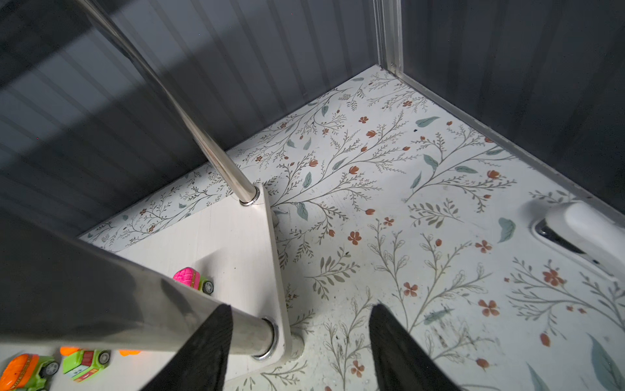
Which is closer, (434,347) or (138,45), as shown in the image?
(434,347)

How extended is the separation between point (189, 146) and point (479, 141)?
21.64 inches

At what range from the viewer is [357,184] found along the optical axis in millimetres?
321

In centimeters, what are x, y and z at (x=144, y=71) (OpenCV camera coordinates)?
(-12.6, -8.9, 17.5)

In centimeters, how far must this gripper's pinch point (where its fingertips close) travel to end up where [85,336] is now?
8.1

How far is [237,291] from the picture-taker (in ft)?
0.736

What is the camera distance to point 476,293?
20.4 cm

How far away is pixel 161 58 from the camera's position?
395 mm

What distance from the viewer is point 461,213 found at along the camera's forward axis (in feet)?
0.805

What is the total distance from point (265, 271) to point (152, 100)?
1.359ft

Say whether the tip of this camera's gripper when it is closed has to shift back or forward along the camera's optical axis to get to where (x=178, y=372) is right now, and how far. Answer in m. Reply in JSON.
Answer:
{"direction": "back", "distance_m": 0.034}

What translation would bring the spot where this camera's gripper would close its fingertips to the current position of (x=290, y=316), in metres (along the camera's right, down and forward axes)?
(-0.011, 0.086, 0.160)

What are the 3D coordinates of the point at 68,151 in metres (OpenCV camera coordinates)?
(-0.481, -0.076, 0.453)

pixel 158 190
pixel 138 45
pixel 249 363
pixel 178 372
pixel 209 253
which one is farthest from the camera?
pixel 158 190

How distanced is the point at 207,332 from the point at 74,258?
60 mm

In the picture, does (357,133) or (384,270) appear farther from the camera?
(357,133)

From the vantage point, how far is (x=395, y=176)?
30.4cm

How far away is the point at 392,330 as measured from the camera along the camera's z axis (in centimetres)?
7.5

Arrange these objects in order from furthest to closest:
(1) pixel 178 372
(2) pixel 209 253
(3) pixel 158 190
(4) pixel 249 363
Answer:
(3) pixel 158 190 > (2) pixel 209 253 > (4) pixel 249 363 > (1) pixel 178 372

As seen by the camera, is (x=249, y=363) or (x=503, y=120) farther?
(x=503, y=120)

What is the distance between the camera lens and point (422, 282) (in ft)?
0.735

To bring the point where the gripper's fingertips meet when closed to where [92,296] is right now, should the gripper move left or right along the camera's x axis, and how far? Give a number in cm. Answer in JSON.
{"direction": "left", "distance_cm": 8.0}

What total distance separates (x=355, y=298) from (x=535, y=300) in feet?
0.498

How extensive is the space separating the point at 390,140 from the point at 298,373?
1.011 feet

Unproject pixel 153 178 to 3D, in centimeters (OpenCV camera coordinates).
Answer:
(-36.9, -2.8, 54.7)

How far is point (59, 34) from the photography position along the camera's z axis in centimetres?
34.0

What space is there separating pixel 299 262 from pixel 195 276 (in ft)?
0.406
